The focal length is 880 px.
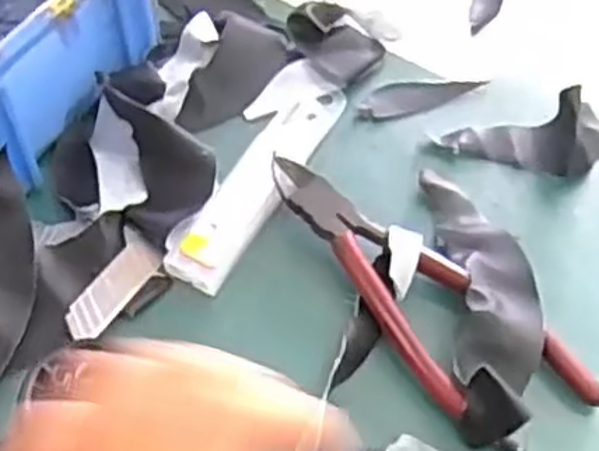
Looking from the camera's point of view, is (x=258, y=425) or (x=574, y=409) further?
(x=574, y=409)

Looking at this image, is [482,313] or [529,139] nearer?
[482,313]

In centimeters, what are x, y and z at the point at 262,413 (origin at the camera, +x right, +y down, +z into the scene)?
(-0.9, 4.5, 21.5)

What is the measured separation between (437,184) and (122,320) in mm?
150

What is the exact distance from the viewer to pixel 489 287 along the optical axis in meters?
0.358

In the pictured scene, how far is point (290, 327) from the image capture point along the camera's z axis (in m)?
0.375

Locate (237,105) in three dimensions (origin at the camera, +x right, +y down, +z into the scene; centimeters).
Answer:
(-3.0, -5.8, 42.6)

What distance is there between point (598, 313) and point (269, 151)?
0.513 feet

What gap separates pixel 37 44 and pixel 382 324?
0.181 metres

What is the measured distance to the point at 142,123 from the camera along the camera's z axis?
402 mm

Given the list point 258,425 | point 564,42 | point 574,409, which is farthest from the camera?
point 564,42

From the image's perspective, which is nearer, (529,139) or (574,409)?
(574,409)

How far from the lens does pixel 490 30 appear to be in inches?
18.07

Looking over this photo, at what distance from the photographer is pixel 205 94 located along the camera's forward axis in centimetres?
41.9

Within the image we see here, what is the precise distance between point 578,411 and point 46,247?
0.734 ft

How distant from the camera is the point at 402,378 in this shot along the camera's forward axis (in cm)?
35.2

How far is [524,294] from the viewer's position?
0.356m

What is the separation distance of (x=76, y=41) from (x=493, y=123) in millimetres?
200

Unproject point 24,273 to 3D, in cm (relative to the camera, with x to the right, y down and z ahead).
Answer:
(-11.4, 2.0, 36.3)

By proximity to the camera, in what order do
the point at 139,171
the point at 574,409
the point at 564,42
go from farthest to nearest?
1. the point at 564,42
2. the point at 139,171
3. the point at 574,409

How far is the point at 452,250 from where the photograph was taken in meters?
0.376

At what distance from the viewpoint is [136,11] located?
40.4 centimetres

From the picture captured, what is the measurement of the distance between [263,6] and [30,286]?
203 mm
